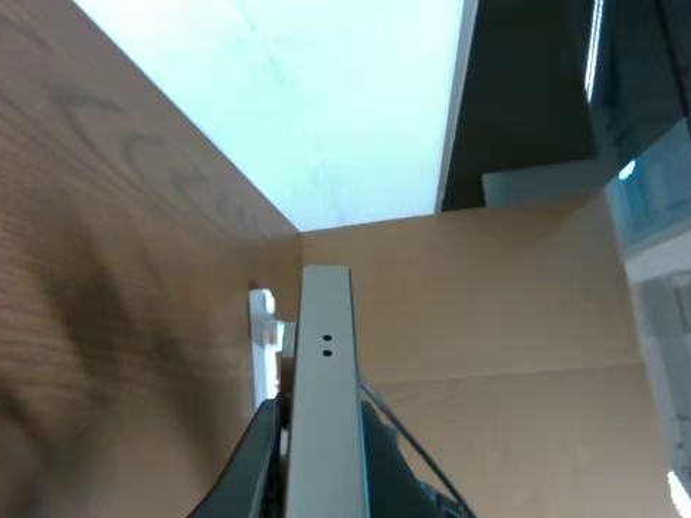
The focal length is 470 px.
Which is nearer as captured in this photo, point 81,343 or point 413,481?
point 413,481

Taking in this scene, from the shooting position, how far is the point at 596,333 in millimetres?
1082

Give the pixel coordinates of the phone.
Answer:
(326, 389)

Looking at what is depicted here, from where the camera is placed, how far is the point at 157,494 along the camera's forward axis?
0.453 metres

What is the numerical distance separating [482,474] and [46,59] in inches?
43.44

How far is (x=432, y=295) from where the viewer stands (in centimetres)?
116.5

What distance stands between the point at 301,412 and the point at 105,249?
1.317ft

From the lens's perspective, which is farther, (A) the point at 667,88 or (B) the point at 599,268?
(A) the point at 667,88

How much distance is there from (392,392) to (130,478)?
79.3 centimetres

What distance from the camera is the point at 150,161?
0.512 m

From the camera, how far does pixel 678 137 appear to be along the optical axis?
10.264 ft

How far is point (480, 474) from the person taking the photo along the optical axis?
3.499 ft

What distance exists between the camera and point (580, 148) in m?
1.226

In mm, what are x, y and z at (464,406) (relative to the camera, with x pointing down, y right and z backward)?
(346, 278, -1102)

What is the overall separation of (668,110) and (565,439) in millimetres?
2833

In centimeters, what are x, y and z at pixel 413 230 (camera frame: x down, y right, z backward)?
(-7.2, 17.5, -121.2)

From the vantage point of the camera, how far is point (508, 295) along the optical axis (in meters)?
1.131
